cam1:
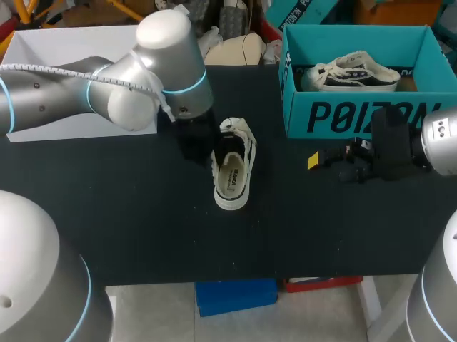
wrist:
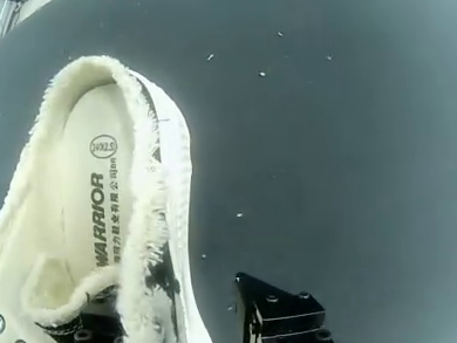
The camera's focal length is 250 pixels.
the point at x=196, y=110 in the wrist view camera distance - 13.4 cm
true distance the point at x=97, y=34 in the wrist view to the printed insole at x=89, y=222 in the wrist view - 13.4 cm
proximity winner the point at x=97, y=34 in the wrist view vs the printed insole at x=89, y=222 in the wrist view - The printed insole at x=89, y=222 in the wrist view
